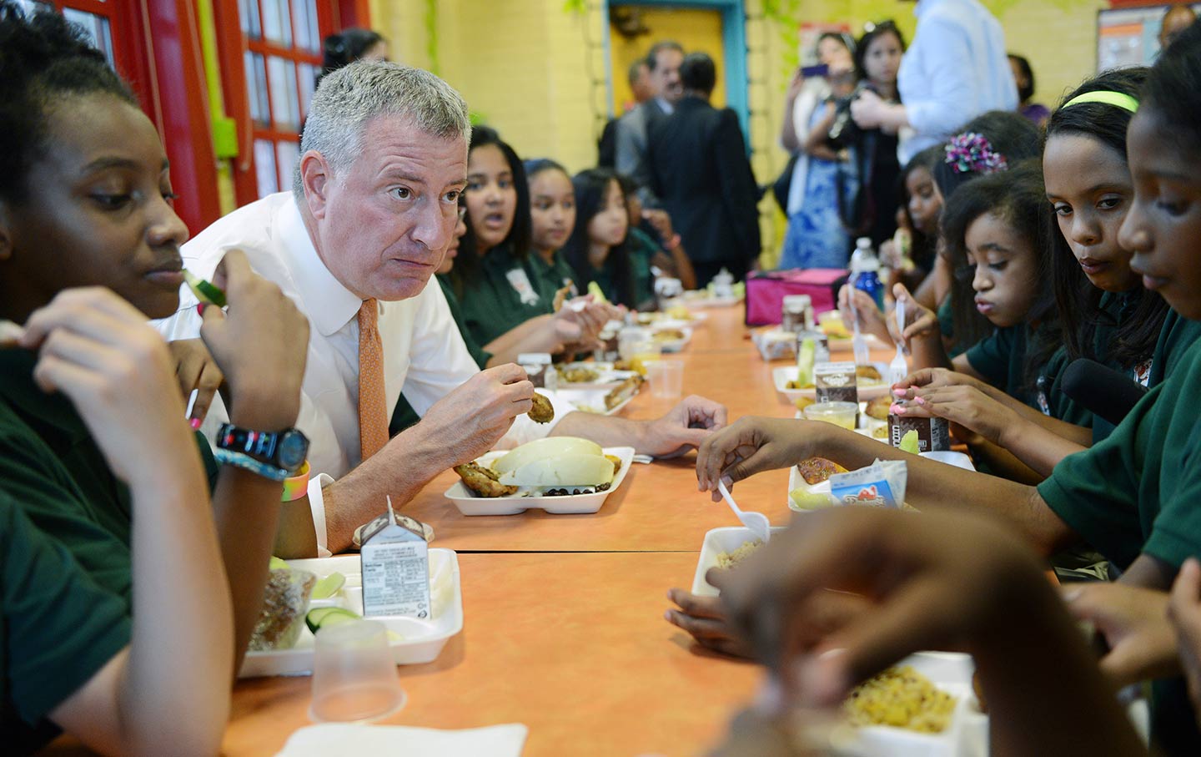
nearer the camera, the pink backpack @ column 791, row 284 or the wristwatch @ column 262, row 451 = The wristwatch
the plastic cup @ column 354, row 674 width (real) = 0.07 metres
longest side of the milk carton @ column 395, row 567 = 0.11 metres
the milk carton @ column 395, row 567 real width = 0.06 metres
